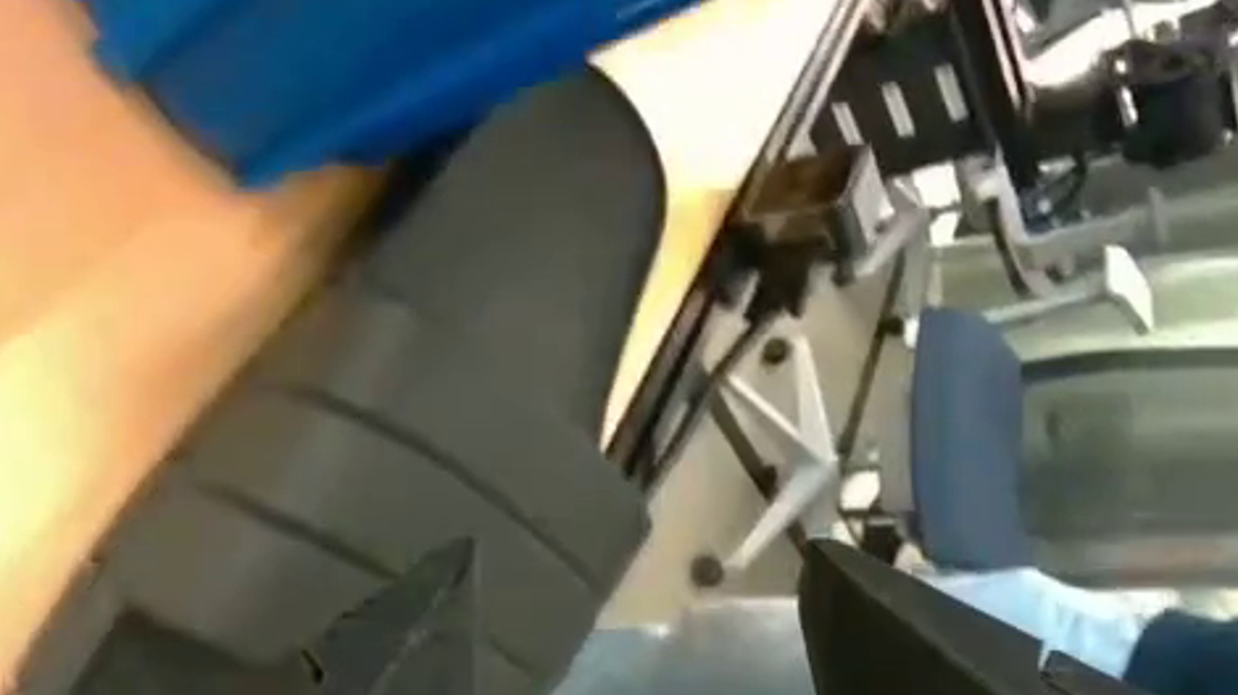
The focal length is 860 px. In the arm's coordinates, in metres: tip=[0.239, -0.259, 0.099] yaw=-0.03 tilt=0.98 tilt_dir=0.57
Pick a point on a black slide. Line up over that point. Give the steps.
Black slide: pixel (396, 443)
Where the gripper would land: (331, 577)
Gap right in the image ≈ 0.011 m
Gap up in the image ≈ 0.025 m
Image right, in the arm's axes = (cos(yaw), sin(yaw)) = (cos(-0.03), sin(-0.03)) = (1.000, -0.030)
Image up, in the arm's axes = (-sin(yaw), cos(yaw)) = (0.030, 1.000)
Move = gap right × image right + gap up × image up = 0.011 × (1.000, -0.030) + 0.025 × (0.030, 1.000) = (0.012, 0.025) m
New position = tip + move = (0.239, -0.259) + (0.012, 0.025) = (0.251, -0.234) m
Distance to move = √(0.012² + 0.025²) = 0.028 m
Lined up before moving (within 0.02 m)? 0.028 ≥ 0.02, so no
